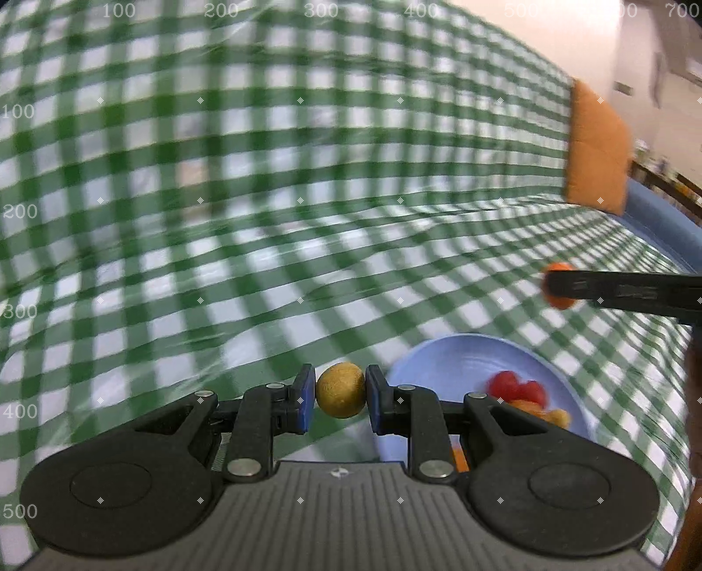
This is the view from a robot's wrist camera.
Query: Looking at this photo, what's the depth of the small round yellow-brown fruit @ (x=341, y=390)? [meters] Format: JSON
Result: {"value_m": 0.128}
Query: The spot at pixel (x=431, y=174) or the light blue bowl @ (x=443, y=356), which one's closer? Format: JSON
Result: {"value": "light blue bowl @ (x=443, y=356)"}
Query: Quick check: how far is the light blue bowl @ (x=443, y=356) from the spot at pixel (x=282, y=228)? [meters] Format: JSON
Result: {"value_m": 0.270}
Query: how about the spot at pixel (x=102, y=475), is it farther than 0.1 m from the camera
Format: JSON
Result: {"value": false}
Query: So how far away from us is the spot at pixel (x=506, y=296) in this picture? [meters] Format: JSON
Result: {"value_m": 0.384}
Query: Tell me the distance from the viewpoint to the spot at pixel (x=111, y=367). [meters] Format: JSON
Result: {"value_m": 0.224}
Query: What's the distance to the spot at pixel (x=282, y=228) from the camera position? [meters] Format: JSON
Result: {"value_m": 0.433}
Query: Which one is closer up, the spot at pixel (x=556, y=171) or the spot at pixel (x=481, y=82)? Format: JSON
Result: {"value": "spot at pixel (x=481, y=82)"}
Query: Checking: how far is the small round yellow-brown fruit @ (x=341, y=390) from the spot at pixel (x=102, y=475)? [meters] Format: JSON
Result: {"value_m": 0.096}
